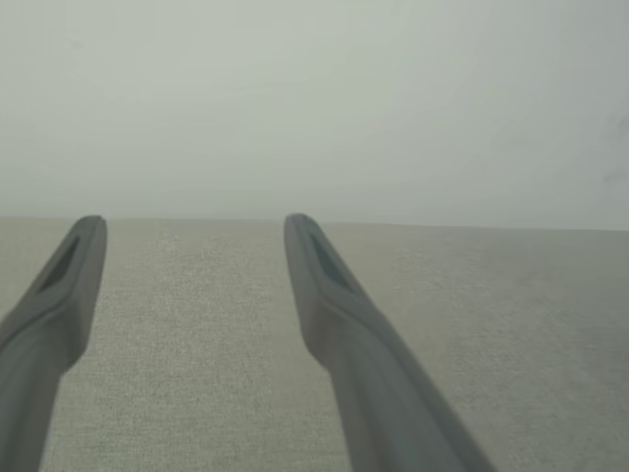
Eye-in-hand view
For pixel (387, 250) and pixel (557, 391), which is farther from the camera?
Pixel (387, 250) is the more distant one.
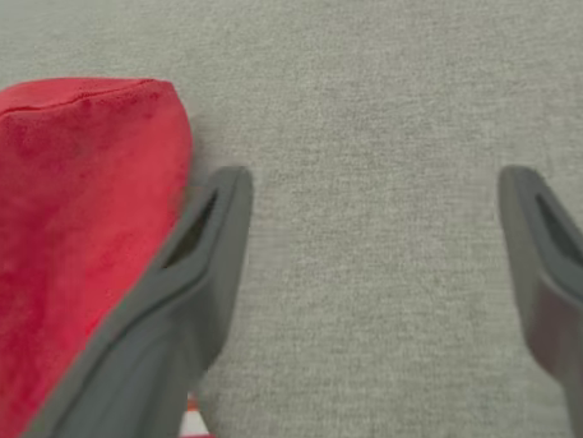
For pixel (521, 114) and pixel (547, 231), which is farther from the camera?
Pixel (521, 114) is the more distant one.
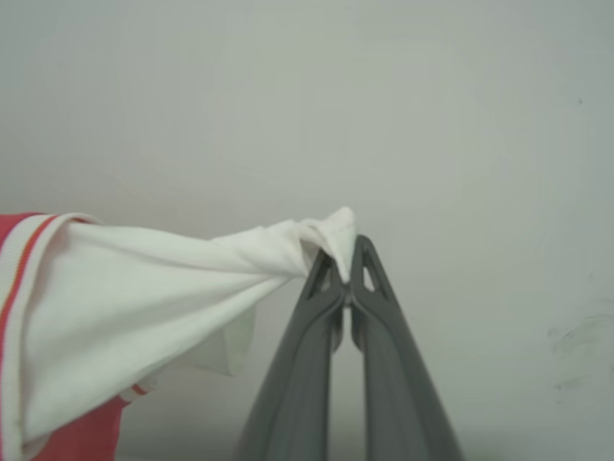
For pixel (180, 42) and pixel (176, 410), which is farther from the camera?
Pixel (176, 410) is the more distant one.
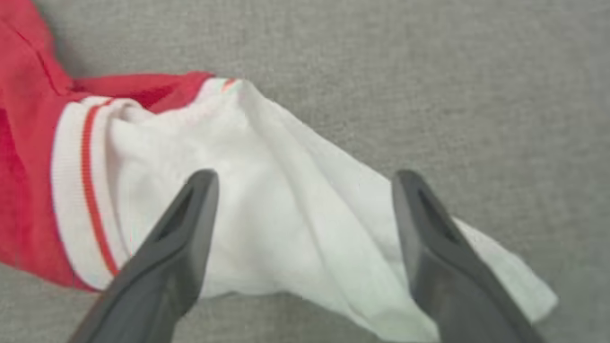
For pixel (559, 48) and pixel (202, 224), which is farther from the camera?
Pixel (559, 48) is the more distant one.
